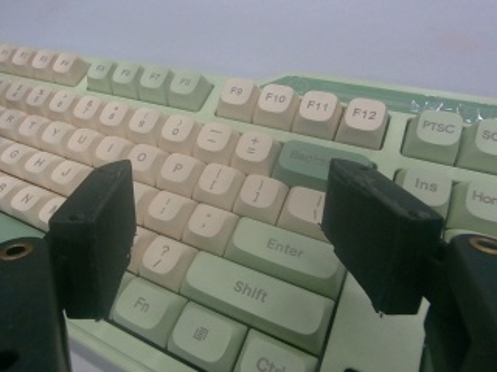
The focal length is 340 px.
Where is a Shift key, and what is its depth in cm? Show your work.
Pixel: (253, 292)
Edges: (188, 268), (326, 328)
Size in pixels = √((326 − 188)² + (328 − 268)²) = 150 px
Real size ≈ 4.9 cm
Distance = focal length × real size ÷ size in pixels = 340 × 4.9 ÷ 150 = 11.1 cm
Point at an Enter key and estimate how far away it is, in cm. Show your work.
Pixel: (284, 250)
Edges: (233, 235), (342, 276)
Size in pixels = √((342 − 233)² + (276 − 235)²) = 116 px
Real size ≈ 3.9 cm
Distance = focal length × real size ÷ size in pixels = 340 × 3.9 ÷ 116 = 11.4 cm
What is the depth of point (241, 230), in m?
0.126
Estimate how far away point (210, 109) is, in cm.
16.9
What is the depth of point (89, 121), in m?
0.176
